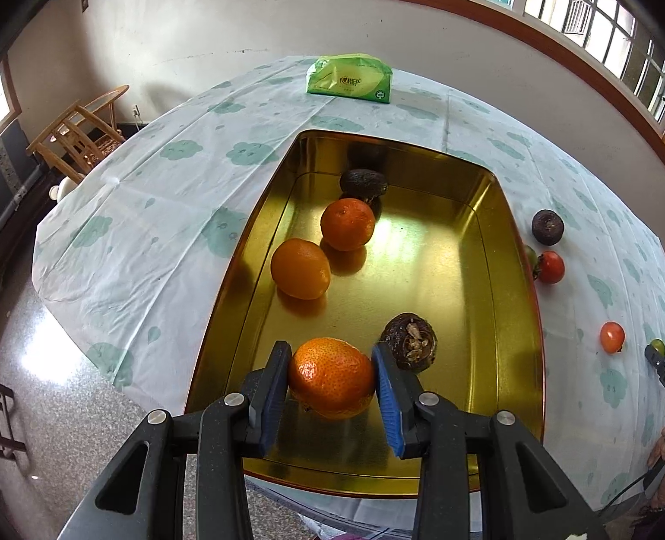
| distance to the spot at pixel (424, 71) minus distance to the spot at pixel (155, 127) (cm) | 31.7 |
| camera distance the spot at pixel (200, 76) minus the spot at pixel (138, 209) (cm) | 71.9 |
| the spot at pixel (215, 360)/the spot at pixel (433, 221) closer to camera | spot at pixel (215, 360) |
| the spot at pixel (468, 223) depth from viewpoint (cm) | 22.4 |
